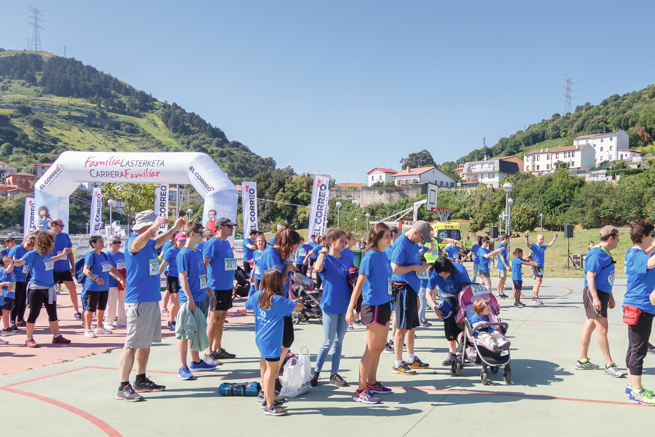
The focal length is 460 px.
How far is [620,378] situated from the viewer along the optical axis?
5.68 metres

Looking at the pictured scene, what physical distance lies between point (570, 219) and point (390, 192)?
26184 mm

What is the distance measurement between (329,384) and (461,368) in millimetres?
1795

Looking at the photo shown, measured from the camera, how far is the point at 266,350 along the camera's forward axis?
4.37 metres

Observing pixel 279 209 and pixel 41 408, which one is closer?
pixel 41 408

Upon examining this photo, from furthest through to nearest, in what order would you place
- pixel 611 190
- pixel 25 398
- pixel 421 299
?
1. pixel 611 190
2. pixel 421 299
3. pixel 25 398

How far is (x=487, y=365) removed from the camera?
5543 millimetres

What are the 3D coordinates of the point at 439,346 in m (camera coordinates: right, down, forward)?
(1.86, 2.14, 7.65)

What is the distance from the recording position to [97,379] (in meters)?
5.73

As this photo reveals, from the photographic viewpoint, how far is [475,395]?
5.10 metres

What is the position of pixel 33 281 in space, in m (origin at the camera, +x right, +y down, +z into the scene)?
(-4.68, 1.00, 7.30)

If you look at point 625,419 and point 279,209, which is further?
point 279,209

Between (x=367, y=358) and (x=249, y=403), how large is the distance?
1339 millimetres

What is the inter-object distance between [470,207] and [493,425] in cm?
5932

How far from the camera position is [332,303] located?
17.4ft

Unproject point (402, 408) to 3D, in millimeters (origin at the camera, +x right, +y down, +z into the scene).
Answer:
(762, 1940, 4688)

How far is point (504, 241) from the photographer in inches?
488

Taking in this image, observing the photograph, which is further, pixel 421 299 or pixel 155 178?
pixel 155 178

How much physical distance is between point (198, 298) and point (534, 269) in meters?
9.80

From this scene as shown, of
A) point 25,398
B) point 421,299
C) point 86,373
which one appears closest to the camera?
point 25,398

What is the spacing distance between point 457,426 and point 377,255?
1837 millimetres

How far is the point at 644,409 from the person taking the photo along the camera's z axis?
4586mm

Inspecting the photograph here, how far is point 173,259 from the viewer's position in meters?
8.28
